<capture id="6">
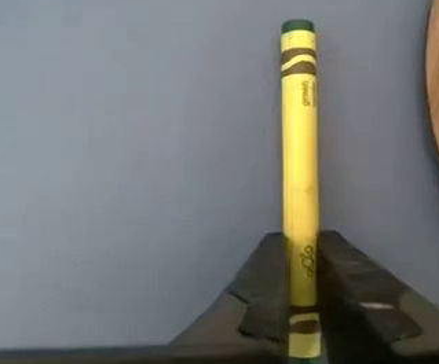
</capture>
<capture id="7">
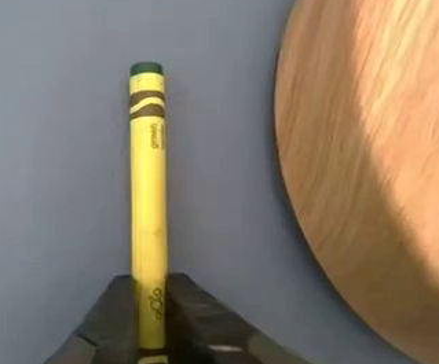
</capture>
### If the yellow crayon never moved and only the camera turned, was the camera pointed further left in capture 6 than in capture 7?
yes

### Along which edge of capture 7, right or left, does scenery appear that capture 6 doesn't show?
right

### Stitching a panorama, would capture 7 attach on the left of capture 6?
no

